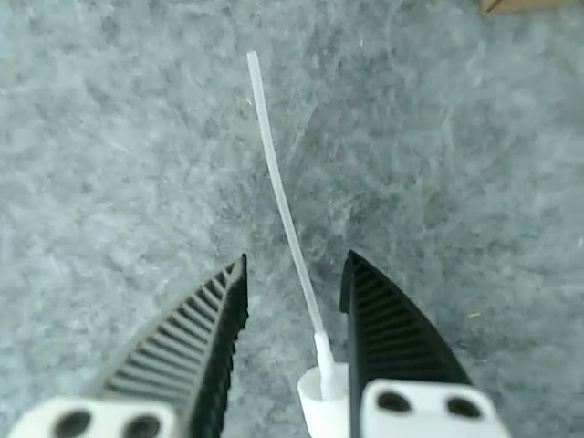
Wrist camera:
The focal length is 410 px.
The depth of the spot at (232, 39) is 15.8 cm.
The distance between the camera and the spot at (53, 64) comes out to 16.4 cm.
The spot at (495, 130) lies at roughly 14.9 cm from the camera.
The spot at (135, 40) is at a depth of 16.1 cm.
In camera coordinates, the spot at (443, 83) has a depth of 15.1 cm.
